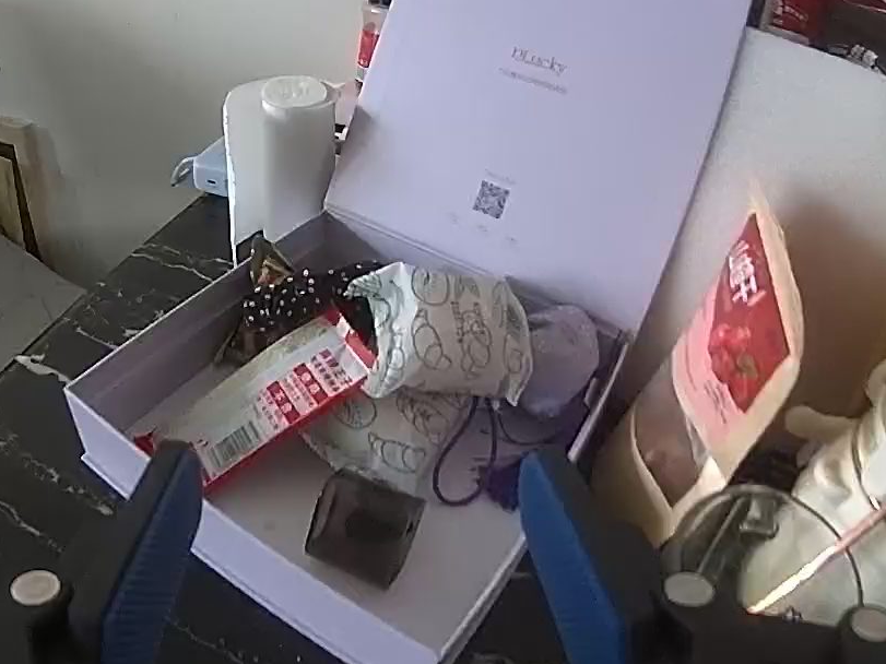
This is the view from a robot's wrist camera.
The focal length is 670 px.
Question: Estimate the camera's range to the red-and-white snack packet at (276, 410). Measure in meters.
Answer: 0.342 meters from the camera.

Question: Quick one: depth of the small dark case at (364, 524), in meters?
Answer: Its depth is about 0.300 meters.

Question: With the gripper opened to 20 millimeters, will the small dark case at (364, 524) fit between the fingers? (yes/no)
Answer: No.

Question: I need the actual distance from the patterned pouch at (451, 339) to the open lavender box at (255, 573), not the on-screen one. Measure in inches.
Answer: Somewhere around 5.8 inches.

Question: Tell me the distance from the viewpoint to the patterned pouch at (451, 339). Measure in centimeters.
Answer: 33.0 centimeters, roughly.

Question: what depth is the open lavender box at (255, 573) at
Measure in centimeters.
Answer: 28.4 centimeters.

